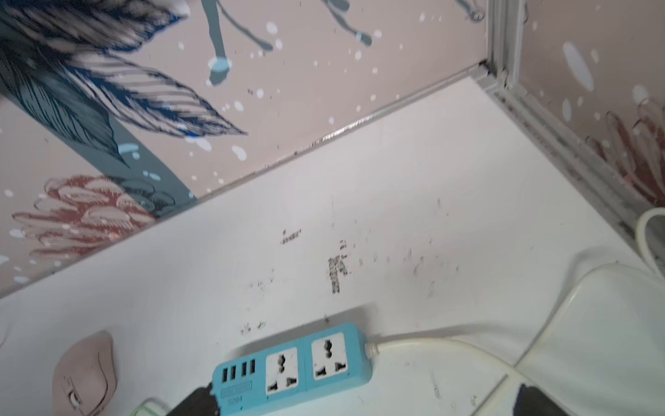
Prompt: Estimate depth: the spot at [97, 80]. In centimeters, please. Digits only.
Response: 45.3

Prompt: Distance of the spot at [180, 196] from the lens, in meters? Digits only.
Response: 0.588

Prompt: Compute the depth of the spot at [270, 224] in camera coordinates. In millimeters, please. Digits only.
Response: 460

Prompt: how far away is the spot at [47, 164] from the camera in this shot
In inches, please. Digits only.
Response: 20.3

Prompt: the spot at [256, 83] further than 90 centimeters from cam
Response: no

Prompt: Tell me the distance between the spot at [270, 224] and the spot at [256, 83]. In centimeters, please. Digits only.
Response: 19.8

